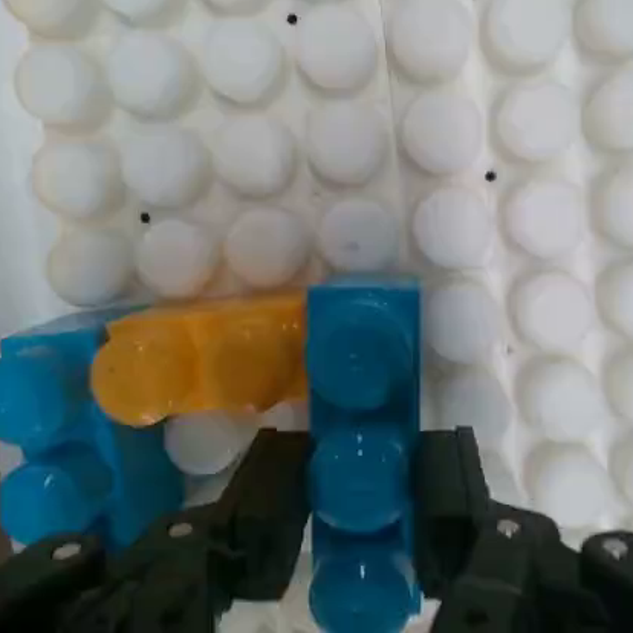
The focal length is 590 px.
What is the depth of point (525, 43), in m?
0.19
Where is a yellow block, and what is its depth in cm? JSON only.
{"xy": [231, 353], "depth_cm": 16.3}
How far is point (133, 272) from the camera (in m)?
0.21
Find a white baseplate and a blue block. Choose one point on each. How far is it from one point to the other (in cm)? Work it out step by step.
White baseplate: at (519, 94), depth ≈ 19.1 cm
Blue block: at (98, 476), depth ≈ 17.3 cm
Offset across the image ≈ 17.3 cm
Depth offset = 19.1 - 17.3 = 1.8 cm
Total distance = sqrt(offset across the image^2 + depth offset^2) = sqrt(17.3^2 + 1.8^2) = 17.4 cm
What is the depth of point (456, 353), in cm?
19.8
